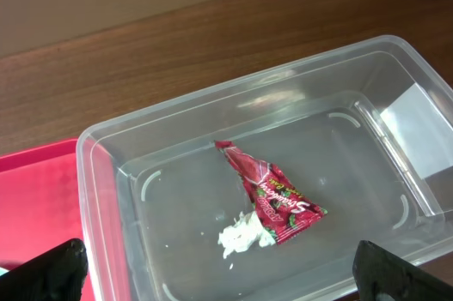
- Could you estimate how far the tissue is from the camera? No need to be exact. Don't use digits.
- twenty-seven centimetres
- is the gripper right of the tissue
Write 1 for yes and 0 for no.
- 0
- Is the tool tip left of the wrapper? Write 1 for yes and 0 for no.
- 1
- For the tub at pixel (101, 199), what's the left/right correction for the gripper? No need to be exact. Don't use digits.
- ten centimetres left
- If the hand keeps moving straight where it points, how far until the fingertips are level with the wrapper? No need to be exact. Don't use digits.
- fifteen centimetres
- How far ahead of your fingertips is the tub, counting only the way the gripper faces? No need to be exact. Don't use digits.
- twelve centimetres
